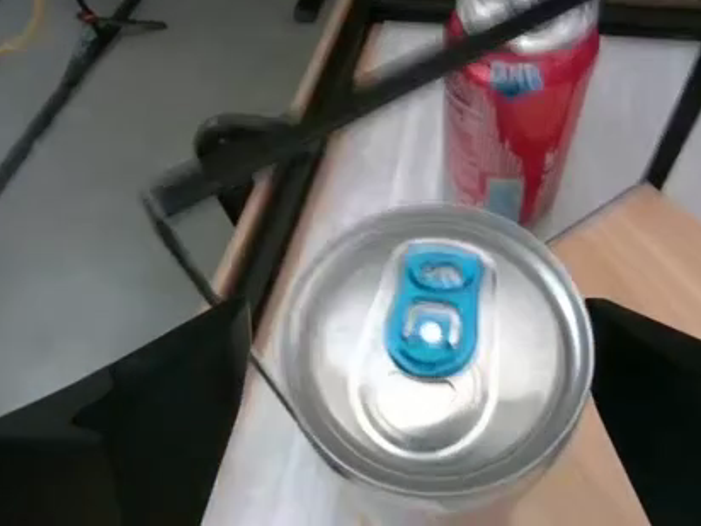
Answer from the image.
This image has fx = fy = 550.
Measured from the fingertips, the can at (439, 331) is 0.018 meters away.
